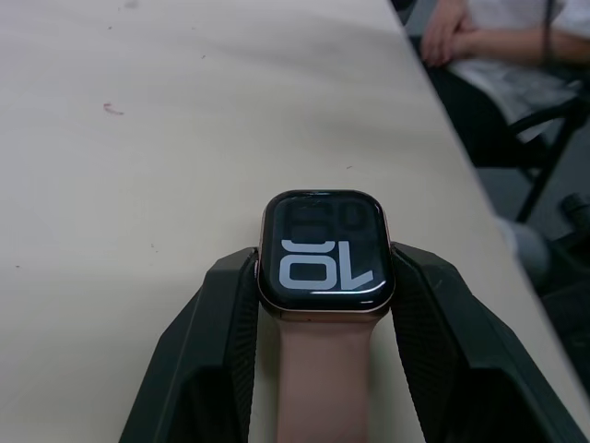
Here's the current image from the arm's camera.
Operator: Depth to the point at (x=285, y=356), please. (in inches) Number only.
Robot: 3.5
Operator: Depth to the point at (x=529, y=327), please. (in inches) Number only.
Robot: 5.2
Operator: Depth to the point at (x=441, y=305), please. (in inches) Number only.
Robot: 2.6
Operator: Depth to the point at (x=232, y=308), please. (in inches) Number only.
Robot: 2.7
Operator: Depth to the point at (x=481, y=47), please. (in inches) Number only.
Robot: 34.4
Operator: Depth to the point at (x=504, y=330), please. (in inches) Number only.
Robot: 2.5
